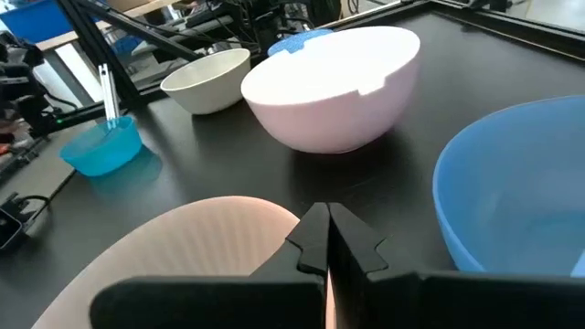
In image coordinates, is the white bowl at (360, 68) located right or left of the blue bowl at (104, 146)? Right.
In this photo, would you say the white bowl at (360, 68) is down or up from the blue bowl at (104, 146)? Up.
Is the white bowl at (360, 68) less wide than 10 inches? Yes.
